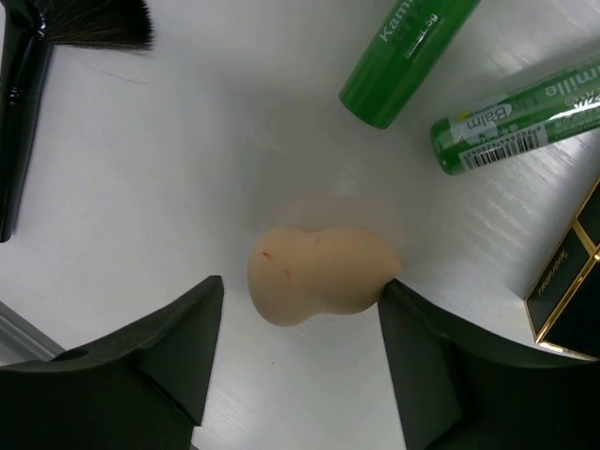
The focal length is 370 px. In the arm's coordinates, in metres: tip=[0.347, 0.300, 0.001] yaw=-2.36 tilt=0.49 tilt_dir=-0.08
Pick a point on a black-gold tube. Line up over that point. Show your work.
Black-gold tube: pixel (566, 281)
Spot straight below the gripper: (299, 283)
Error right in the image ≈ 0.089 m
Error up in the image ≈ 0.022 m
Image right, in the arm's axes = (cos(yaw), sin(yaw)) = (cos(-2.36), sin(-2.36)) = (-0.710, -0.704)
Image up, in the arm's axes = (-sin(yaw), cos(yaw)) = (0.704, -0.710)
Move = error right × image right + error up × image up = 0.089 × (-0.710, -0.704) + 0.022 × (0.704, -0.710) = (-0.048, -0.078) m
New position = tip + move = (0.347, 0.300) + (-0.048, -0.078) = (0.299, 0.222) m
Length of the move = √((-0.048)² + (-0.078)²) = 0.092 m
Lined up to begin with (within 0.02 m)? 0.092 ≥ 0.02, so no
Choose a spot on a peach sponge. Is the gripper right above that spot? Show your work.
Peach sponge: pixel (319, 272)
Spot straight below the gripper: (299, 283)
Error right in the image ≈ 0.012 m
Error up in the image ≈ 0.016 m
Image right, in the arm's axes = (cos(yaw), sin(yaw)) = (cos(-2.36), sin(-2.36)) = (-0.710, -0.704)
Image up, in the arm's axes = (-sin(yaw), cos(yaw)) = (0.704, -0.710)
Move = error right × image right + error up × image up = 0.012 × (-0.710, -0.704) + 0.016 × (0.704, -0.710) = (0.003, -0.020) m
New position = tip + move = (0.347, 0.300) + (0.003, -0.020) = (0.350, 0.280) m
Length of the move = √(0.003² + (-0.020)²) = 0.02022 m
Lined up (within 0.02 m)? 0.02022 ≥ 0.02, so no
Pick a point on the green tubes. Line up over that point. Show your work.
Green tubes: pixel (412, 42)
Spot straight below the gripper: (299, 283)
Error right in the image ≈ 0.034 m
Error up in the image ≈ 0.087 m
Image right, in the arm's axes = (cos(yaw), sin(yaw)) = (cos(-2.36), sin(-2.36)) = (-0.710, -0.704)
Image up, in the arm's axes = (-sin(yaw), cos(yaw)) = (0.704, -0.710)
Move = error right × image right + error up × image up = 0.034 × (-0.710, -0.704) + 0.087 × (0.704, -0.710) = (0.037, -0.086) m
New position = tip + move = (0.347, 0.300) + (0.037, -0.086) = (0.384, 0.214) m
Length of the move = √(0.037² + (-0.086)²) = 0.094 m
Lined up to begin with (within 0.02 m)? 0.094 ≥ 0.02, so no
